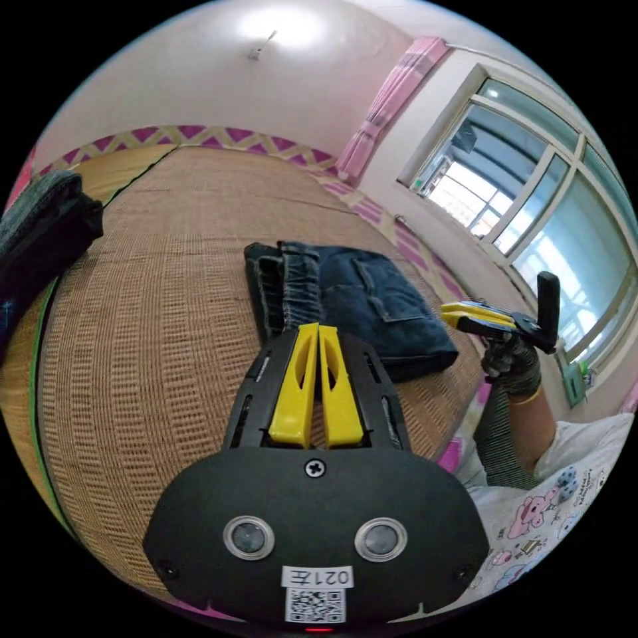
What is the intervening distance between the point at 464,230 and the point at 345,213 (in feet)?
3.084

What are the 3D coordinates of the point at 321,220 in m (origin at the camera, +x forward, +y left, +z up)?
(0.580, 0.003, 0.357)

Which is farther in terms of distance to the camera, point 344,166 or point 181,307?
point 344,166

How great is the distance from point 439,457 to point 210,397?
14.32 inches

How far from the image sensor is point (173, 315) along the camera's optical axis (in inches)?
8.00

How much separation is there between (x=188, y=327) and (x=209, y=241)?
0.653ft

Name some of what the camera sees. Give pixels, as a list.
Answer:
- dark blue jeans (359, 302)
- woven mat (146, 319)

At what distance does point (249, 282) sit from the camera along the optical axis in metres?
0.290

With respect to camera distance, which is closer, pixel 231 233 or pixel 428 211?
pixel 231 233

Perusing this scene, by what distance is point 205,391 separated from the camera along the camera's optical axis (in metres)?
0.175

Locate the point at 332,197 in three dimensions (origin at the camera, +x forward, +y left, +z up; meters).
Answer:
(0.873, -0.056, 0.686)

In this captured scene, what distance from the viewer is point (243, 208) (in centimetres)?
43.4

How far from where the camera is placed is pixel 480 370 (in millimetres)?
469

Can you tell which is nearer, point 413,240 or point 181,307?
point 181,307

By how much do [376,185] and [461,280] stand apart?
115.2cm

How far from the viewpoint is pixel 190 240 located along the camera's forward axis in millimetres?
286

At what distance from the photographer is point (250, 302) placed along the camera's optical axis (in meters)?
0.269

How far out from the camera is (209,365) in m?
0.192
